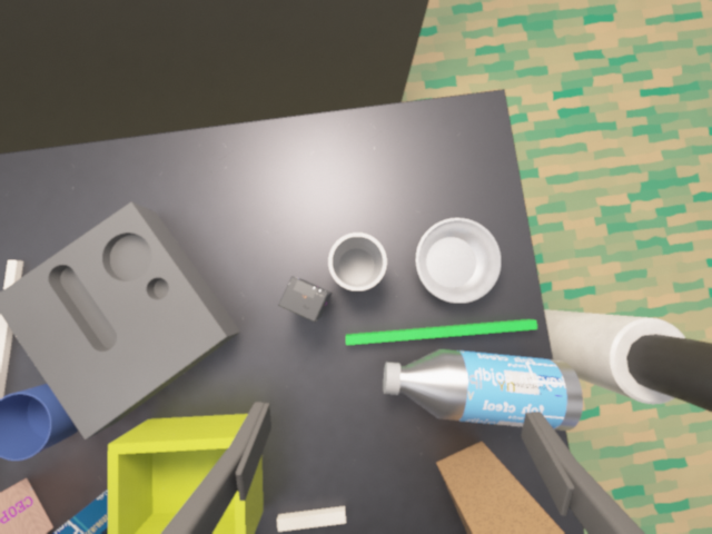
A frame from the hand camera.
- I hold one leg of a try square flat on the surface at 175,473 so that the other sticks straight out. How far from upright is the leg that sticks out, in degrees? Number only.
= 0
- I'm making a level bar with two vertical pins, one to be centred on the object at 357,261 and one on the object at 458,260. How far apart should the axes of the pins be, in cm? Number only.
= 10.6
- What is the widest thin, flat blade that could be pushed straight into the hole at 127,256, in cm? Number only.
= 4.8
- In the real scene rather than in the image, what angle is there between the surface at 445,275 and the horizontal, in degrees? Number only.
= 0
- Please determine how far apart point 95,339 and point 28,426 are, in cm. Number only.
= 12.8
